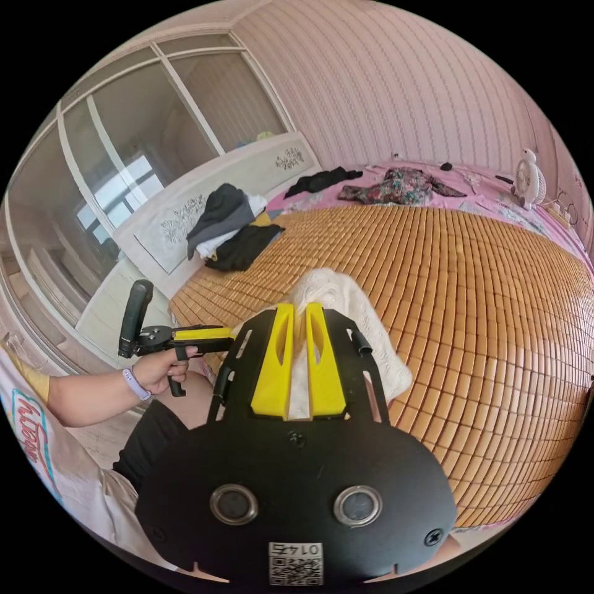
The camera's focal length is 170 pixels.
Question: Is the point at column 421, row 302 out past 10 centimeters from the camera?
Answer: Yes.

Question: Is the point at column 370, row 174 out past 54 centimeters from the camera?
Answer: Yes.

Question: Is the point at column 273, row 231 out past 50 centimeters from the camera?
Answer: Yes.

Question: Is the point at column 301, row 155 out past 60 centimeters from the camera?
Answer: Yes.

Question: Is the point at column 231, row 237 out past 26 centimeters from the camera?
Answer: Yes.

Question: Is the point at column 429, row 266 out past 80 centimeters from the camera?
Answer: No.

